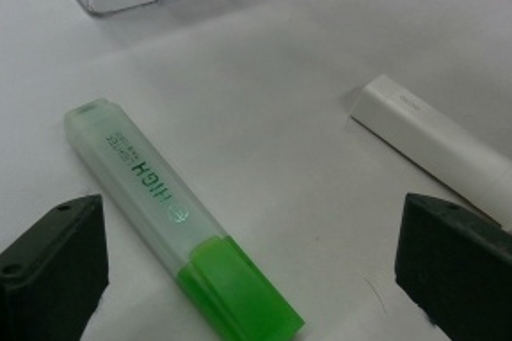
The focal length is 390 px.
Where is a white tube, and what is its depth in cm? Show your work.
Position in the image: (448, 153)
Edge pixels: (430, 174), (460, 128)
Size in pixels = sqrt((460 - 430)^2 + (174 - 128)^2) = 55 px
Physical size: about 2.4 cm
Depth = focal length * physical size / size in pixels = 390 * 2.4 / 55 = 17.0 cm
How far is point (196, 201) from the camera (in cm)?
14.4
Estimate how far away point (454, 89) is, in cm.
22.9
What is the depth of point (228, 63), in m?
0.21
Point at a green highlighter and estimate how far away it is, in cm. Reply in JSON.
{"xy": [189, 233], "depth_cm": 13.4}
